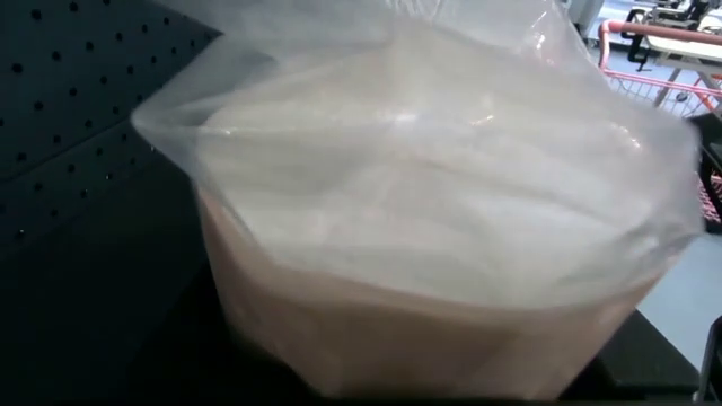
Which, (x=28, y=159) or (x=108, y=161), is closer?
(x=28, y=159)

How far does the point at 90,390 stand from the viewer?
205 mm

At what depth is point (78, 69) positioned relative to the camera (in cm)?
26.1

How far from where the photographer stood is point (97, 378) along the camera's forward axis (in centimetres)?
21.0

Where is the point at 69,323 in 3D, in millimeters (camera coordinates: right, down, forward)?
(-182, 71, 230)

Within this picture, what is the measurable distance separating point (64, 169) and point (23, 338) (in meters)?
0.120

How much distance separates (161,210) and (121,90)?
10.0cm

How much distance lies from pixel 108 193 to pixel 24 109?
0.296ft

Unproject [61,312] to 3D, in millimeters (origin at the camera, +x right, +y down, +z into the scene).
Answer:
(-190, 65, 233)

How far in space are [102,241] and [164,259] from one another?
0.165ft

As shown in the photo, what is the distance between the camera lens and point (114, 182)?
0.315 meters

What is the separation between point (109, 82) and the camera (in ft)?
0.935

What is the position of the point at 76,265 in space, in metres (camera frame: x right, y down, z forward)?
(-0.201, 0.039, 0.259)

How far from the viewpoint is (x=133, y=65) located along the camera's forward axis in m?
0.300

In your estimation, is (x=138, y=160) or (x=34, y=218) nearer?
(x=34, y=218)

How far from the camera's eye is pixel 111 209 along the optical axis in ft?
0.984

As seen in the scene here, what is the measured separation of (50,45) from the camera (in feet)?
0.789

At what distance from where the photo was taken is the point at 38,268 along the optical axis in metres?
0.252

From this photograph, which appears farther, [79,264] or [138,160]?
[138,160]

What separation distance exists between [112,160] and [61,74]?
7.5 centimetres

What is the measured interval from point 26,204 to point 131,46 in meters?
0.140
